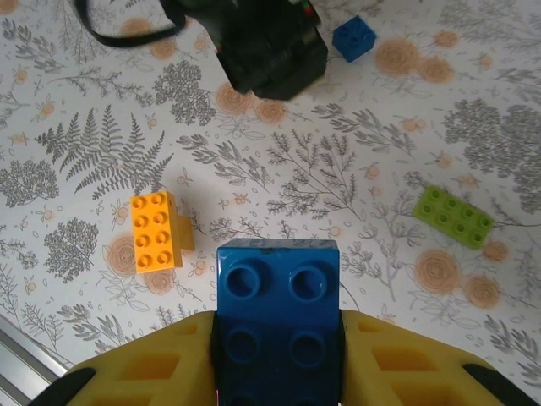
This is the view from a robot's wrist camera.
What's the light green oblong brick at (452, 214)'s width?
about 0.033 m
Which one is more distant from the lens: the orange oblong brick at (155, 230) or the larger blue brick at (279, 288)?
the orange oblong brick
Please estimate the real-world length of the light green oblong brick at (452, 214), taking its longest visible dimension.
about 0.064 m
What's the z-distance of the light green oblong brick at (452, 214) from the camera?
about 0.295 m
